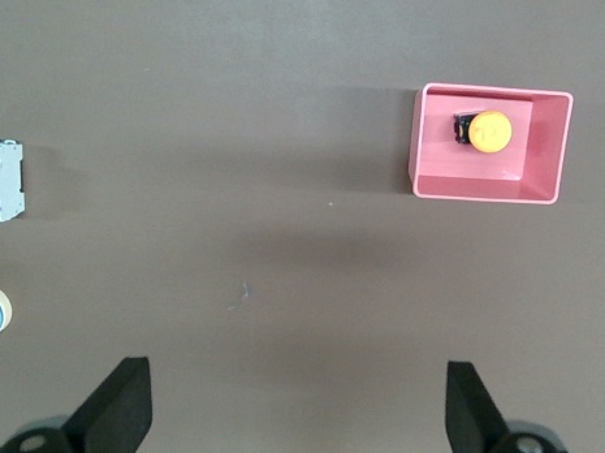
Based on the photo, is the yellow button too wide to grip with fingers that open to 20 mm? Yes.
If the camera stays put, does the pink box at [446, 169] need to go right or left to end up horizontally centred? Left.
Which 3D move takes the yellow button at [491, 129] to the pink box at [446, 169], stated as camera left/right, up/down and forward/back distances? 20 mm left, then 33 mm down, then 97 mm forward.
